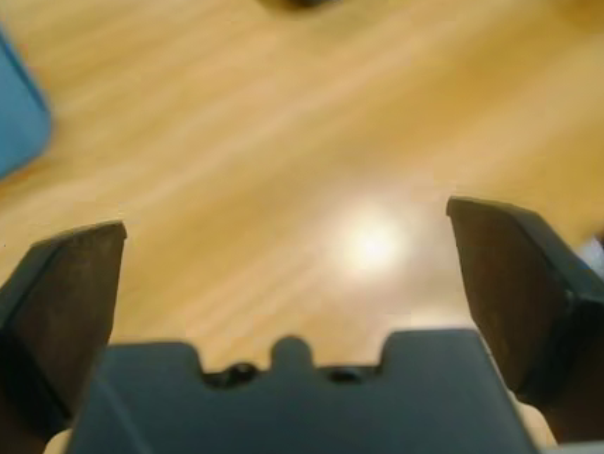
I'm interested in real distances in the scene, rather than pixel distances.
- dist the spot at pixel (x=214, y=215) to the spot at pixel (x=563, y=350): 25 centimetres
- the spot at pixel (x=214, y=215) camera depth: 30 centimetres
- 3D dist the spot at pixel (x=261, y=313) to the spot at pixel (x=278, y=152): 12 centimetres
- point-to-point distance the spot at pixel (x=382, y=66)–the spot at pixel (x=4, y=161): 29 centimetres
